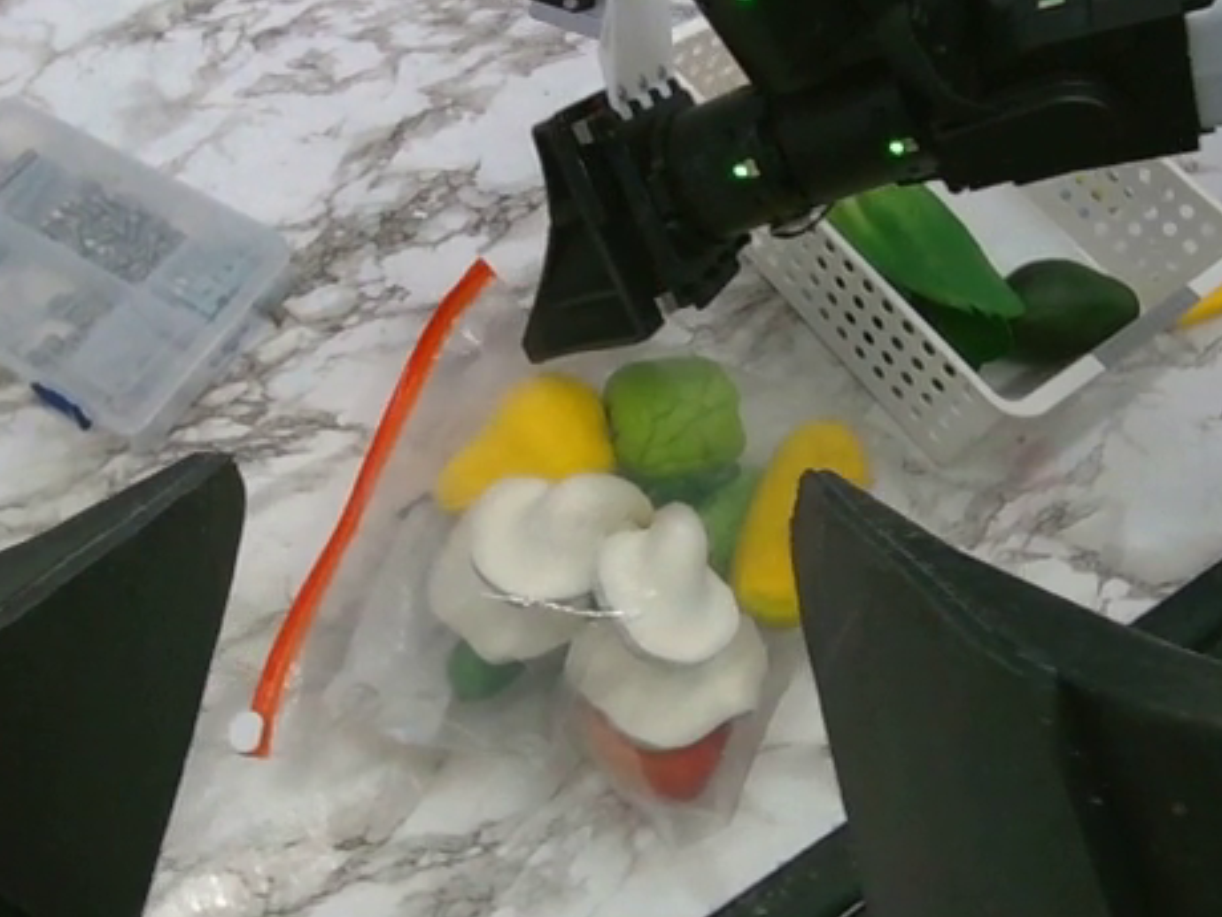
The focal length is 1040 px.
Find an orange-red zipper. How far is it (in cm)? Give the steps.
Position in the image: (362, 498)
Endpoints: (243, 754), (476, 261)
Span in pixels = √((476 - 243)² + (754 - 261)²) = 545 px
Physical span ≈ 26.6 cm
Distance = focal length · physical span / span in pixels = 1040 · 26.6 / 545 = 50.8 cm
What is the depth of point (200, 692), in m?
0.134
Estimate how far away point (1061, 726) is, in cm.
6.9
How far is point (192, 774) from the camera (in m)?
0.457
